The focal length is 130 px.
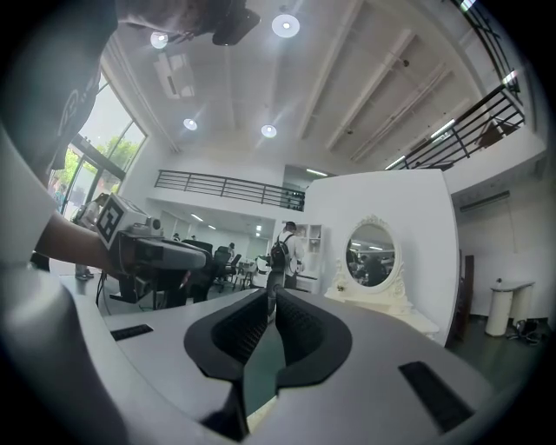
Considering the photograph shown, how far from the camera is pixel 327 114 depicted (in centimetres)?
376.7

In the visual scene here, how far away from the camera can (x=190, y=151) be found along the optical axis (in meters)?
4.573

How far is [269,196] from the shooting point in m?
4.668

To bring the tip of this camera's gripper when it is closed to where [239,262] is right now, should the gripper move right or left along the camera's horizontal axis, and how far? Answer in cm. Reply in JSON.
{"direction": "left", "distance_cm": 117.0}

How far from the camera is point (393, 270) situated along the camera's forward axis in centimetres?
89.3

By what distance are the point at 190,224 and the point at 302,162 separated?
18.561 ft

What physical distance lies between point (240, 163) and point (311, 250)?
13.561 feet

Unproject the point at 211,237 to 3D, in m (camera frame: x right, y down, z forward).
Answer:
(-2.844, 0.629, 5.450)

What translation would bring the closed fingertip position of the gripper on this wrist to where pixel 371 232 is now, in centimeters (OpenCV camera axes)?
(92.2, 3.5, 100.5)

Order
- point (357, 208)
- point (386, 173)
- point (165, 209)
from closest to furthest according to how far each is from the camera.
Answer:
point (386, 173) → point (357, 208) → point (165, 209)

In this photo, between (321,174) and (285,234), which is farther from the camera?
(321,174)

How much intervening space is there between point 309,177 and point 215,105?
4590 mm

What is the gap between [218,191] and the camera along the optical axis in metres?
4.406

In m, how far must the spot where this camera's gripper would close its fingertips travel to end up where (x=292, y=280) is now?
2.092

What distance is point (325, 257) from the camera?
8.380 feet

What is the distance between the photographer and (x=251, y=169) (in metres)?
4.778

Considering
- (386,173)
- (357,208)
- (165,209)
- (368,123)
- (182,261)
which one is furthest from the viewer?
(165,209)

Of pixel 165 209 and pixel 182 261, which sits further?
pixel 165 209

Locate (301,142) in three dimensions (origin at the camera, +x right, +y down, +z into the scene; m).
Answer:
(1.077, -3.550, 5.186)

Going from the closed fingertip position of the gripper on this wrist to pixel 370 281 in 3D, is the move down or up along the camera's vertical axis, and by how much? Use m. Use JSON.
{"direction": "down", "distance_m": 0.465}

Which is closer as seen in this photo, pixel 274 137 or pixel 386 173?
pixel 386 173

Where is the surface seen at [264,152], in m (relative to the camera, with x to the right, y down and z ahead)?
(-0.482, -2.904, 5.019)

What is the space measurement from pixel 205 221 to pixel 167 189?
6.832ft

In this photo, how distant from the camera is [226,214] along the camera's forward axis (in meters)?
4.524

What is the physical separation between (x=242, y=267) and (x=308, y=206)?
2727 mm

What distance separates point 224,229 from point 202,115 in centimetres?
474.1

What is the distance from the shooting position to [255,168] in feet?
15.798
